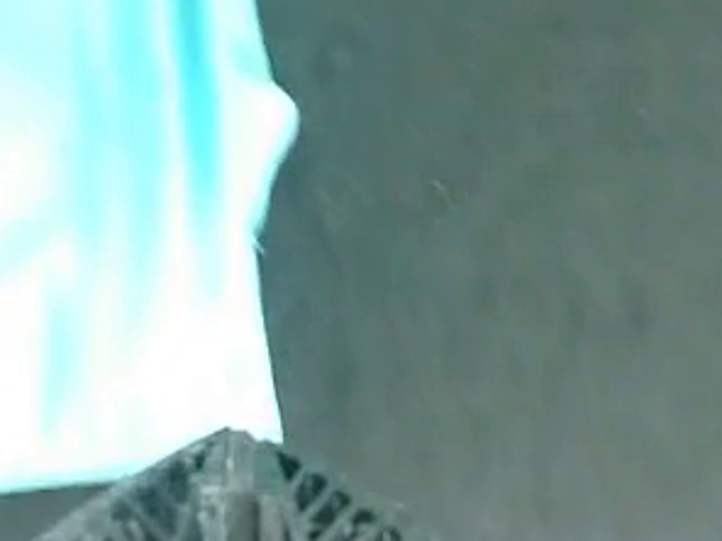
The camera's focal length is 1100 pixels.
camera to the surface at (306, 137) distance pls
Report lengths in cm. 21 cm
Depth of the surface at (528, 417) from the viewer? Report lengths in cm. 22 cm
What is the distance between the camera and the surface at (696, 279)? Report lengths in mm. 221 mm
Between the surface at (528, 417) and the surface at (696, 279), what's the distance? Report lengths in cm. 4 cm
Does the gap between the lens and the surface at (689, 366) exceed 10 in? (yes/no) No
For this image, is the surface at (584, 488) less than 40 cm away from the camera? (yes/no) Yes
